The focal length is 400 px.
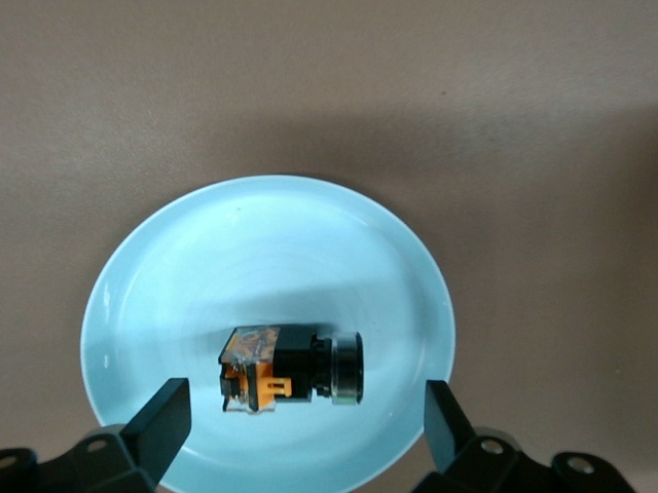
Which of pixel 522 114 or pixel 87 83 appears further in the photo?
pixel 522 114

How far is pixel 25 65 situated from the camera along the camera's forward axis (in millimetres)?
171

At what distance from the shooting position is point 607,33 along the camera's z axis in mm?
203

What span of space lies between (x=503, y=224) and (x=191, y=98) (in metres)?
0.174

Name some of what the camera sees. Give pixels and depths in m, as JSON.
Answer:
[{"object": "orange switch", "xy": [290, 367], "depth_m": 0.183}, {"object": "blue plate", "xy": [185, 258], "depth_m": 0.197}]

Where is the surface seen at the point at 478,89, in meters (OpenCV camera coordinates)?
(0.074, -0.082, 0.201)

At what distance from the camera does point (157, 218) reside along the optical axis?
0.585 feet

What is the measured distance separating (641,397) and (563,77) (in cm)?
22.0

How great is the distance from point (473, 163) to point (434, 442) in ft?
0.460

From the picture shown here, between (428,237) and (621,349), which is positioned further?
(621,349)

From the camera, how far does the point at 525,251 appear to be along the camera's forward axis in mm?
228

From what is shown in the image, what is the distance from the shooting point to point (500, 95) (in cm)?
20.4

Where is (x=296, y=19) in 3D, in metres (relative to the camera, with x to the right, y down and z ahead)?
(-0.016, -0.106, 0.181)

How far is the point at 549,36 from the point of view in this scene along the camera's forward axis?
0.655ft

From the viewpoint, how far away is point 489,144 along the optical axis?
0.209 m

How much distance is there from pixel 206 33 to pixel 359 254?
4.94 inches

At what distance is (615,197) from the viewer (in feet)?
0.748

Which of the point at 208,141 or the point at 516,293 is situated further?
the point at 516,293
